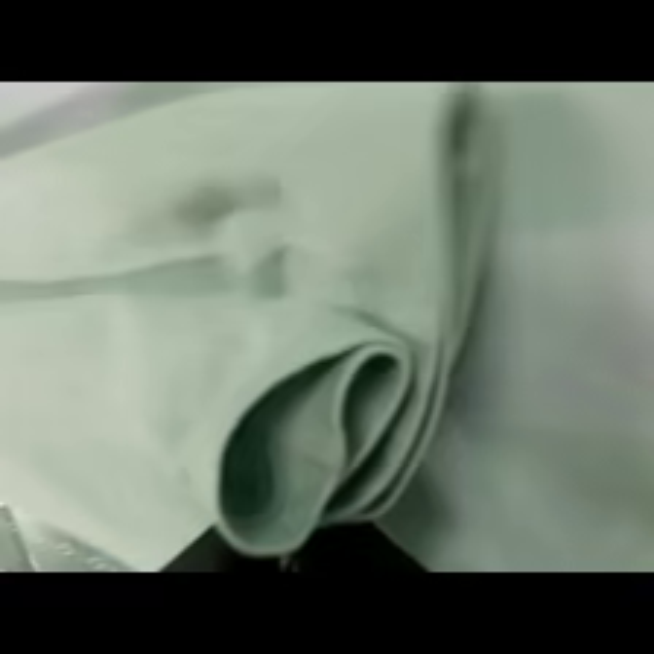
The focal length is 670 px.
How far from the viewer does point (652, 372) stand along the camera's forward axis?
0.431ft

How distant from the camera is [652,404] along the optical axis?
0.13 meters

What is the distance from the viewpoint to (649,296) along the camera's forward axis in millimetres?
126
